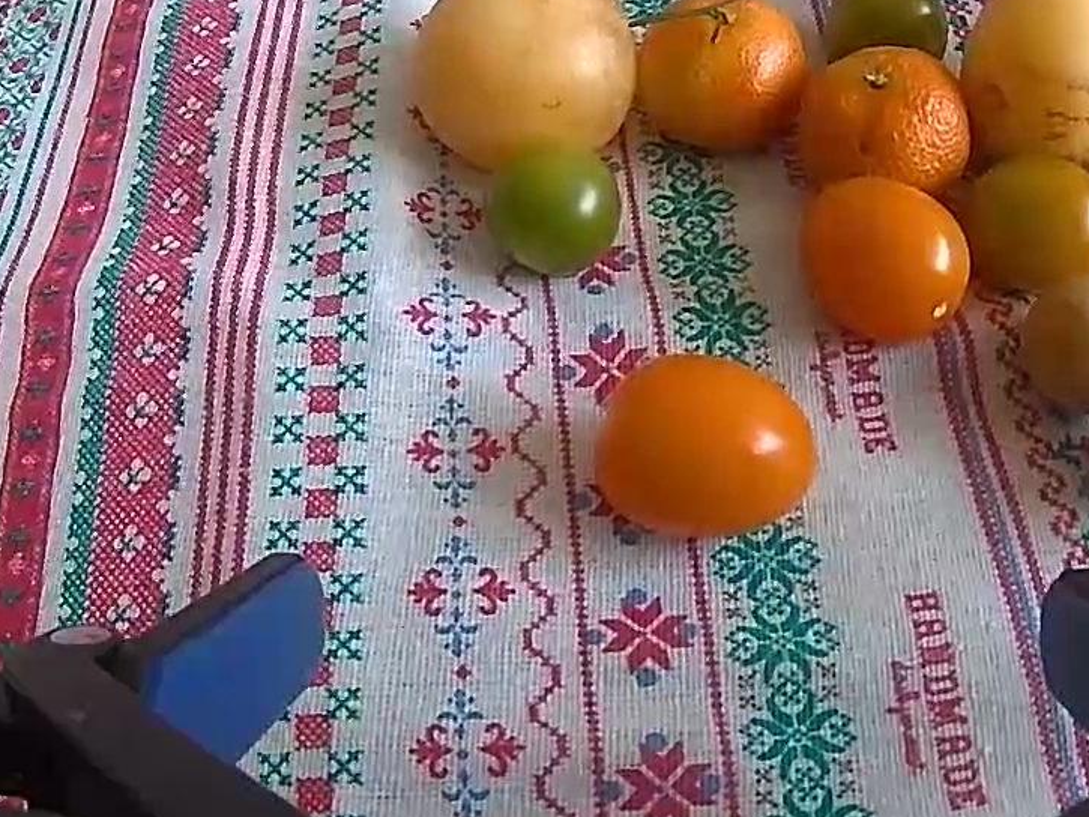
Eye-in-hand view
Query: Using top-left origin pixel coordinates, which of the orange tomatoes or the tangerines near (883, 117) has the minimum vertical coordinate?
Result: the tangerines
Query: Reading the picture upward from its lower edge, which comes last, the tangerines near (883, 117) or the orange tomatoes?
Result: the tangerines
Query: If this photo were mirrored side-to-side, on which side of centre would the tangerines near (883, 117) be: left or right?
Result: left
Query: If I want a cropped picture showing the tangerines near (883, 117) without the orange tomatoes, should I cut from the left or right side?
Result: left
